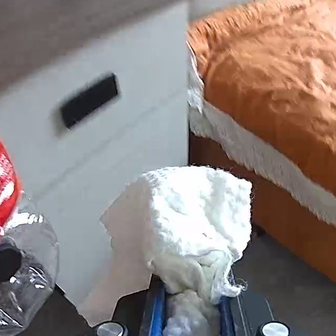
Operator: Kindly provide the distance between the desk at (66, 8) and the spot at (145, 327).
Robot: 13.0 in
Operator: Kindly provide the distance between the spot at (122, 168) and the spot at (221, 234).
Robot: 14.4 in
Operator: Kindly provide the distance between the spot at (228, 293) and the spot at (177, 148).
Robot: 18.4 in
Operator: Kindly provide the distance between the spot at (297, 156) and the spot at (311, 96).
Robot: 5.2 in
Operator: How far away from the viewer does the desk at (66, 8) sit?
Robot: 12.1 in
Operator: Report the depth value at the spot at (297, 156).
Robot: 23.6 in
